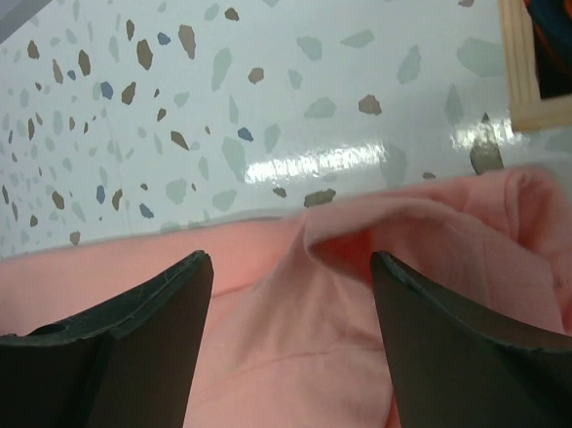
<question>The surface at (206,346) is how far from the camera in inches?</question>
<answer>8.4</answer>
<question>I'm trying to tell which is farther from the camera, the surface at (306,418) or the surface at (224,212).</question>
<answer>surface at (224,212)</answer>
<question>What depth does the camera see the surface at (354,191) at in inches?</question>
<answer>7.2</answer>
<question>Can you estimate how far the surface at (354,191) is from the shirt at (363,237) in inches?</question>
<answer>1.2</answer>
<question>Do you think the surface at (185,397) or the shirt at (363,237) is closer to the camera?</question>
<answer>surface at (185,397)</answer>
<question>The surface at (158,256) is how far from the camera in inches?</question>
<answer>10.5</answer>
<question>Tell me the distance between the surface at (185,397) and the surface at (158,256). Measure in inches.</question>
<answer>6.4</answer>
